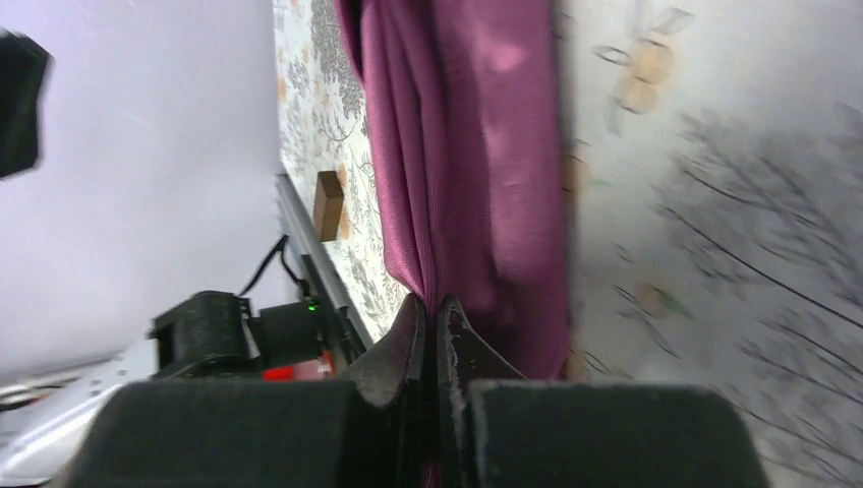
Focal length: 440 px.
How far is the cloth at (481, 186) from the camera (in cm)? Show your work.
Real size ≈ 5.7 cm
Edges: (376, 193), (560, 181)
Size in the image = √((560 − 376)² + (193 − 181)²) = 184 px
Depth = focal length × real size / size in the image = 440 × 5.7 / 184 = 13.6 cm
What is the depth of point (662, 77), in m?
0.10
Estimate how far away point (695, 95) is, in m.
0.10
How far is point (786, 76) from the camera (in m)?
0.08
